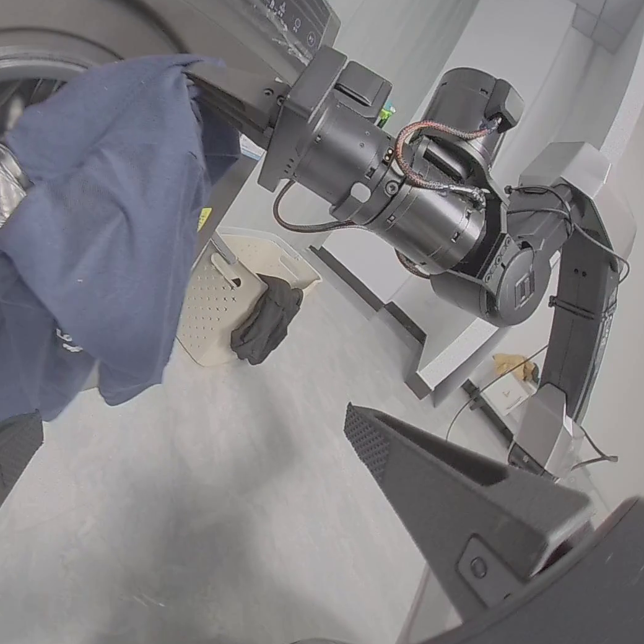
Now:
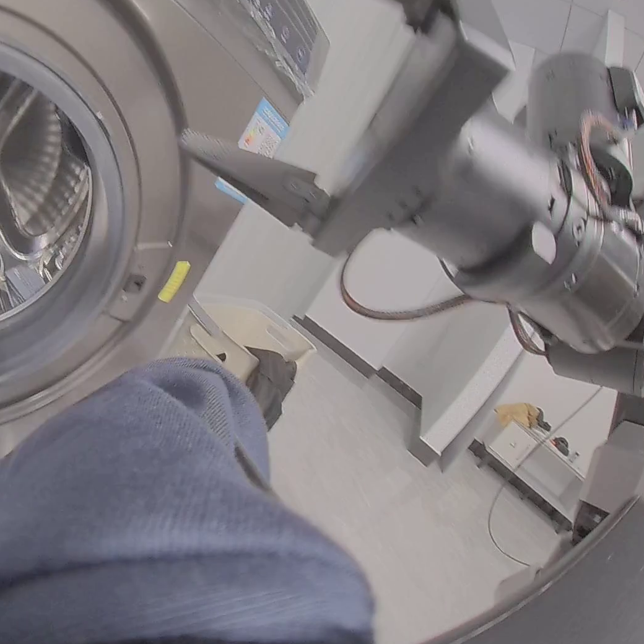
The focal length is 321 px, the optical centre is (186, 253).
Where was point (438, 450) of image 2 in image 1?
[432, 385]
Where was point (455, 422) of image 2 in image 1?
[451, 361]
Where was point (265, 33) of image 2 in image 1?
[279, 28]
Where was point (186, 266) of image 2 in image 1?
[209, 210]
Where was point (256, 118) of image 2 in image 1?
hidden
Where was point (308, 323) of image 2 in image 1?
[324, 255]
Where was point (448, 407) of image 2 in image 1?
[446, 346]
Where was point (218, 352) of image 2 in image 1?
[233, 277]
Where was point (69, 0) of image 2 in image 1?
[117, 21]
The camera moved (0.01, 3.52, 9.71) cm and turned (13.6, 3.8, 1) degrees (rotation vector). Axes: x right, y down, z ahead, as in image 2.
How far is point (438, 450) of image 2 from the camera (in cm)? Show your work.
In image 1: (432, 385)
Lens distortion: too large to triangulate
Depth by eye ≈ 122.6 cm
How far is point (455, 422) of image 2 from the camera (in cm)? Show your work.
In image 1: (451, 361)
Lens distortion: too large to triangulate
Depth by eye ≈ 121.1 cm
